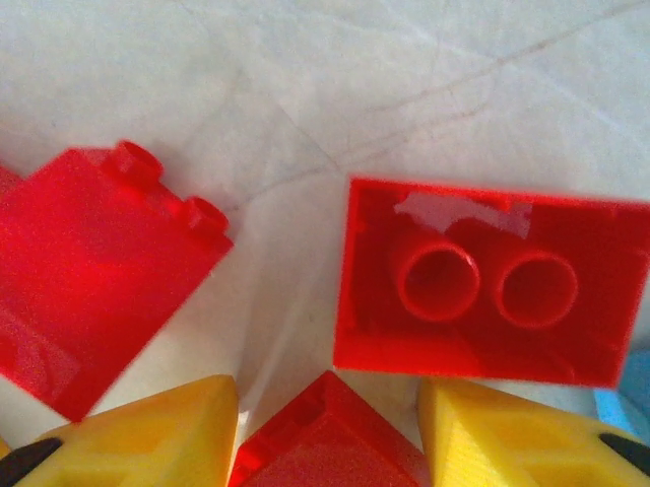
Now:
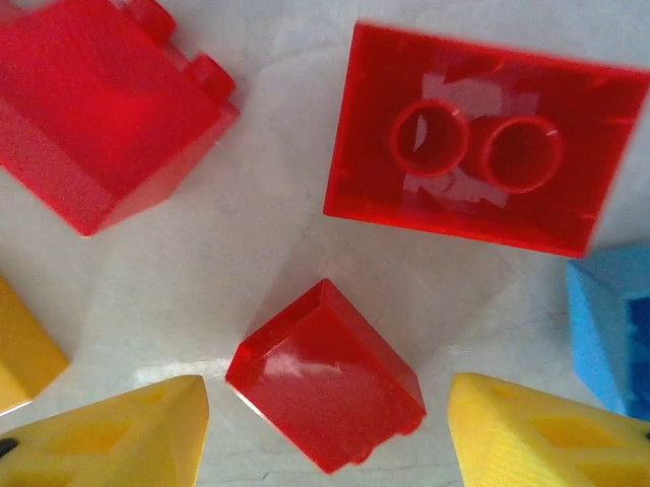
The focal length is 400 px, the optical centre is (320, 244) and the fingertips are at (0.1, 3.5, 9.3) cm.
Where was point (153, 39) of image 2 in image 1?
[138, 190]
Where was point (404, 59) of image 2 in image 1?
[404, 205]
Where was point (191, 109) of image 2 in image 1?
[180, 262]
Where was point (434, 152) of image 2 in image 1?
[444, 291]
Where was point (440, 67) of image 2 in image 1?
[442, 207]
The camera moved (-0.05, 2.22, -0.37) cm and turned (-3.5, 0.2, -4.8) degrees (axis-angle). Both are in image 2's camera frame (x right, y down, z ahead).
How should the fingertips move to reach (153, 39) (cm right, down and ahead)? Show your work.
Match in image 1: (138, 190)
Lens distortion: small
With the camera's turn undone = (138, 190) rotated by (3.5, -0.2, 4.8) degrees = (140, 149)
Parallax in y = 149 − 39 = 110 px
Pixels from centre = 149 − 244 = -95 px
Depth = (focal length × move down − pixels from centre × move ahead) ÷ parallax = (400 × 2.22 − (-95) × (-0.37)) ÷ 110 = (888 − 35.15) ÷ 110 = 852.85 ÷ 110 = 7.8 cm
Right of the camera = (x − centre x) × depth ÷ focal length = (153 − 320) × 7.8 ÷ 400 = -3.3 cm
Down from the camera = (y − centre y) × depth ÷ focal length = (39 − 244) × 7.8 ÷ 400 = -4.0 cm
Offset = (right, down, depth) − fingertips = (-3.3, -4.0, 7.8) − (0.1, 3.5, 9.3) = (-3.4, -7.5, -1.5) cm
Would closing now pinch that exact spot? no
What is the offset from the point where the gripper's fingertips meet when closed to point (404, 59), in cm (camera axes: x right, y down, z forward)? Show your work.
Match in image 1: (404, 205)
Lens distortion: small
With the camera's turn undone = (404, 205) rotated by (3.5, -0.2, 4.8) degrees = (407, 187)
Parallax in y = 187 − 59 = 128 px
Pixels from centre = 187 − 244 = -57 px
Depth = (focal length × move down − pixels from centre × move ahead) ÷ parallax = (400 × 2.22 − (-57) × (-0.37)) ÷ 128 = (888 − 21.09) ÷ 128 = 866.91 ÷ 128 = 6.8 cm
Right of the camera = (x − centre x) × depth ÷ focal length = (404 − 320) × 6.8 ÷ 400 = 1.4 cm
Down from the camera = (y − centre y) × depth ÷ focal length = (59 − 244) × 6.8 ÷ 400 = -3.1 cm
Offset = (right, down, depth) − fingertips = (1.4, -3.1, 6.8) − (0.1, 3.5, 9.3) = (1.3, -6.6, -2.5) cm
Would closing now pinch that exact spot? no
